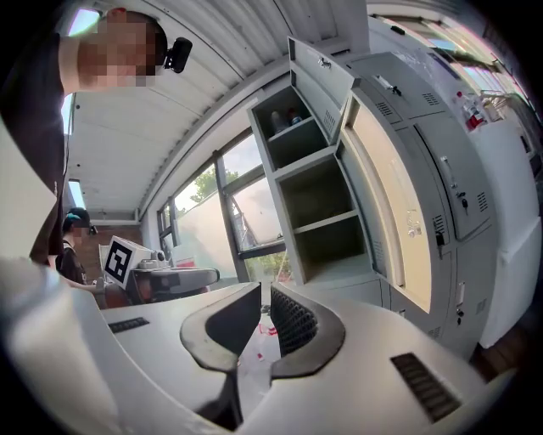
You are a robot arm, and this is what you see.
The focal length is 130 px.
Depth estimate for the spot at column 350, row 129, please.
Options: 0.15 meters | 0.25 meters
0.25 meters

Estimate depth: the spot at column 338, row 127.
Options: 0.18 meters | 0.53 meters | 0.31 meters
0.31 meters

What's the depth to the spot at column 243, row 247?
Options: 3.40 meters | 1.02 meters | 2.28 meters | 1.53 meters
1.53 meters

Along the viewing direction, how far away is the spot at column 221, row 167?
Options: 2.40 meters | 1.65 meters | 3.49 meters
1.65 meters

From where this photo was taken, how far away is the spot at column 164, row 221?
Options: 2.61 meters | 0.76 meters | 1.41 meters | 0.41 meters
2.61 meters

Camera-to-spot at column 378, row 140 range?
Options: 0.17 meters | 0.10 meters
0.17 meters

how far away is the spot at column 254, row 249 from the camera in this shot
Options: 1.40 meters | 2.93 meters
1.40 meters

